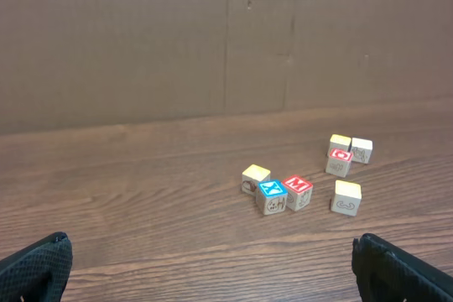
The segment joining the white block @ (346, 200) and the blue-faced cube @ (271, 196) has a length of 9.4 centimeters.
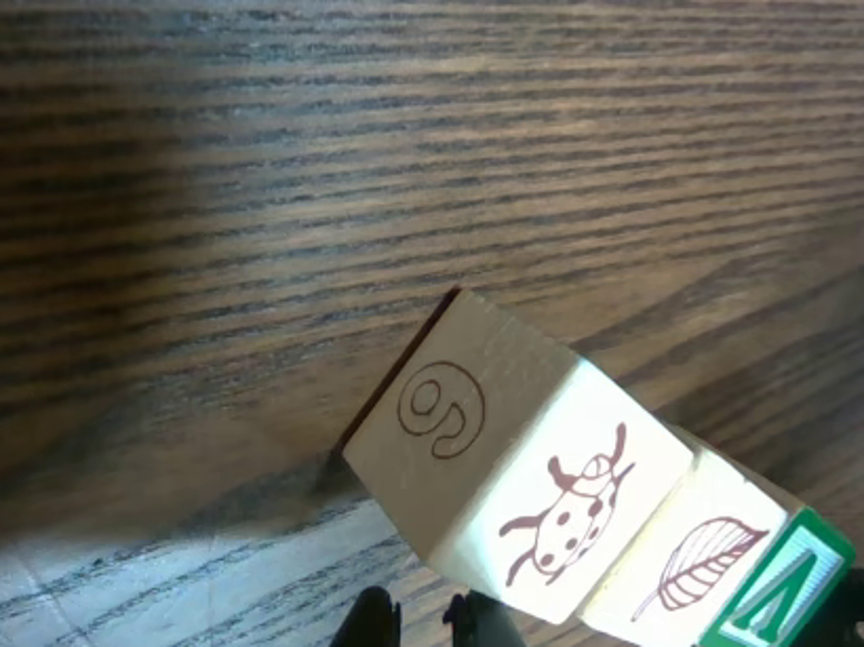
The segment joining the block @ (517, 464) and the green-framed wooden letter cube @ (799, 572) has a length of 7.2 centimeters.
